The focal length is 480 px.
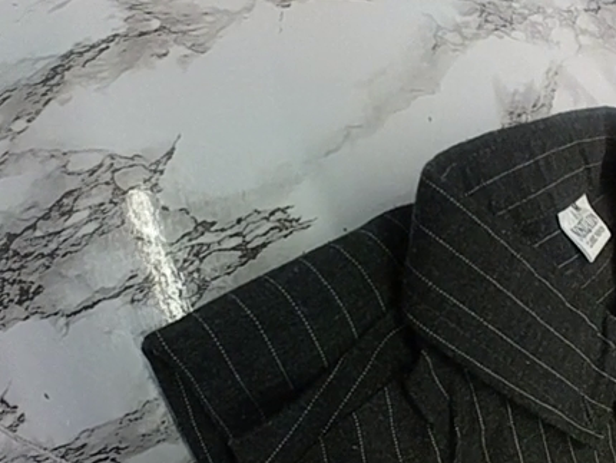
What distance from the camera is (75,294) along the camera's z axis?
14.7 cm

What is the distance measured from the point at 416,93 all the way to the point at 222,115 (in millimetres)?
89

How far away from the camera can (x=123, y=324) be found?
0.491ft

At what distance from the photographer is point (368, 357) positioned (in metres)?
0.136

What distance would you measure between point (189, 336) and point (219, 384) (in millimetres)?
16

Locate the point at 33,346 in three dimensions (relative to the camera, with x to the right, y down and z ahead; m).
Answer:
(-0.091, 0.035, 0.138)

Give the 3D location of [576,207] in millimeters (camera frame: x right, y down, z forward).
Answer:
(103, -11, 167)

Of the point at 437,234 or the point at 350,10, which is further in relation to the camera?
the point at 350,10

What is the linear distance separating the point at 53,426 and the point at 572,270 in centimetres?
18.6

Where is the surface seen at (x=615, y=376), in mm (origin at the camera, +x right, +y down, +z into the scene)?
(114, 53, 149)

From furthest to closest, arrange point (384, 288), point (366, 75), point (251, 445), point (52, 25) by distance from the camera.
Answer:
point (366, 75)
point (52, 25)
point (384, 288)
point (251, 445)

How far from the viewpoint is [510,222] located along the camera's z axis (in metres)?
0.146

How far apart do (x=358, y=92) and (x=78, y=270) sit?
132 millimetres

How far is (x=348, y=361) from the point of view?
13.3 centimetres

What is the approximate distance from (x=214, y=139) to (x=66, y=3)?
0.294ft

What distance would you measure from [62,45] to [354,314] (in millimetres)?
150

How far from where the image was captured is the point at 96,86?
16.6 cm

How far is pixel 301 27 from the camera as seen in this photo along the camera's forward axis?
201mm

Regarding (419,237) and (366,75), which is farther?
(366,75)

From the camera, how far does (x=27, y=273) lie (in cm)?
14.3

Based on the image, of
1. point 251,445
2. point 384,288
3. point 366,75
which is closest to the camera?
point 251,445

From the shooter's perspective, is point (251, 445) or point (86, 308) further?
point (86, 308)

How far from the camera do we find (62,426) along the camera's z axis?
135 mm
